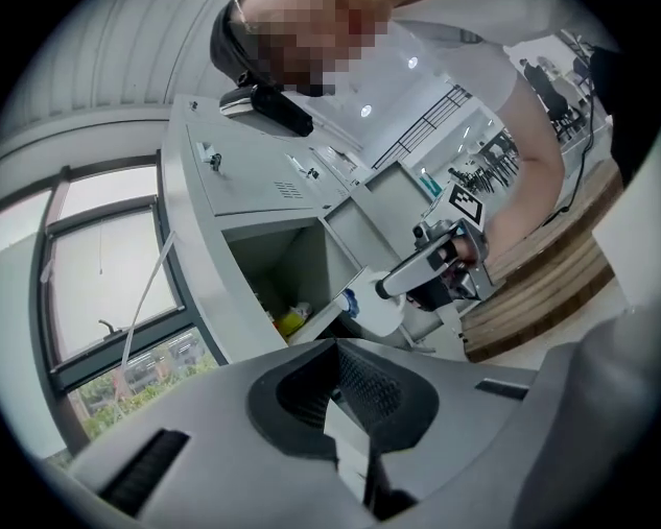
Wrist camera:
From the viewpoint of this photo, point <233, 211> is 23.5cm away.
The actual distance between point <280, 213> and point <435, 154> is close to 668.0cm.
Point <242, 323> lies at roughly 16.6cm from the camera.
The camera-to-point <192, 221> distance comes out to 19.2cm.
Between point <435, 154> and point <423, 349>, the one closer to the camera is point <423, 349>.
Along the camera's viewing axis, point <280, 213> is 30.4cm out.
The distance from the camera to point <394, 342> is 37.7cm.
